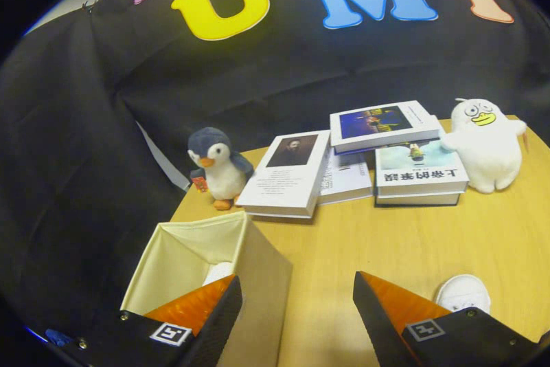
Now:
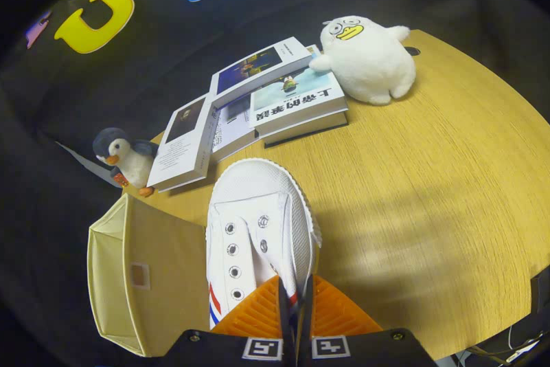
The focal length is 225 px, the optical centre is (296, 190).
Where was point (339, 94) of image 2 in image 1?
[464, 178]
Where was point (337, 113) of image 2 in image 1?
[454, 193]
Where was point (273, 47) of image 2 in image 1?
[398, 106]
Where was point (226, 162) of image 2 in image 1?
[329, 207]
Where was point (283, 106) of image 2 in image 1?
[412, 175]
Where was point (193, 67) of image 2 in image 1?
[303, 93]
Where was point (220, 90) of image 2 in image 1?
[344, 135]
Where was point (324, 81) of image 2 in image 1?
[450, 160]
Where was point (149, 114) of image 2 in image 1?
[240, 126]
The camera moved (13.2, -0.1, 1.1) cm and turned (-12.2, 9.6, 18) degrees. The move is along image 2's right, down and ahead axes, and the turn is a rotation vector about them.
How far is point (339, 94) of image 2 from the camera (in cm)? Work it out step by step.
Match in image 1: (464, 178)
Lens distortion: too large to triangulate
Depth ~ 31.4 cm
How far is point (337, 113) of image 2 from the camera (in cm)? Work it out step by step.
Match in image 1: (454, 193)
Lens distortion: too large to triangulate
Depth ~ 34.2 cm
